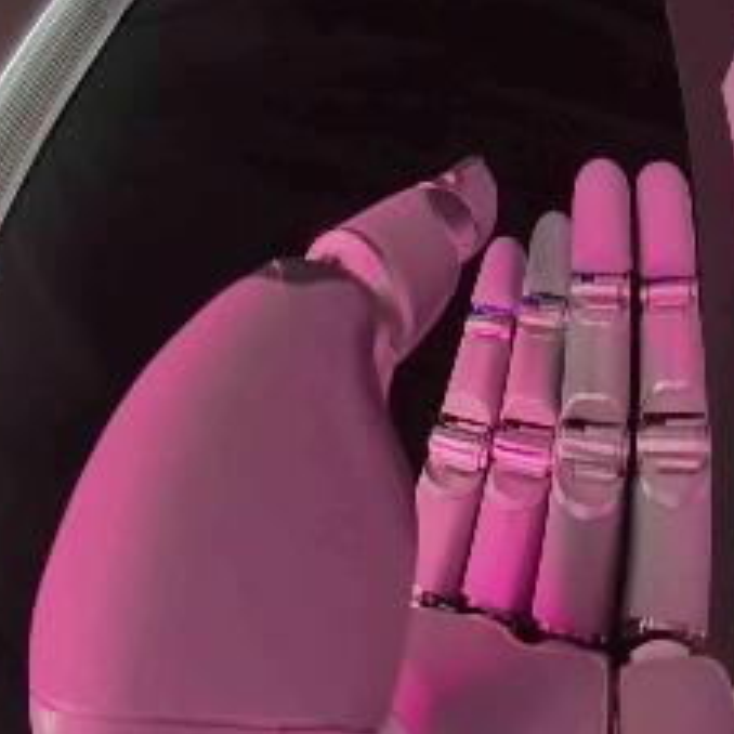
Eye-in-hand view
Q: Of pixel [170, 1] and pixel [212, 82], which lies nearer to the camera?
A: pixel [212, 82]
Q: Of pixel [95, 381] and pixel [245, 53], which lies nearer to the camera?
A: pixel [95, 381]
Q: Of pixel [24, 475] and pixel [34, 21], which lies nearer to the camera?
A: pixel [24, 475]
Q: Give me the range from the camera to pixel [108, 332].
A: 925 millimetres
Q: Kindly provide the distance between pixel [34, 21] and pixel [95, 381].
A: 1097 millimetres
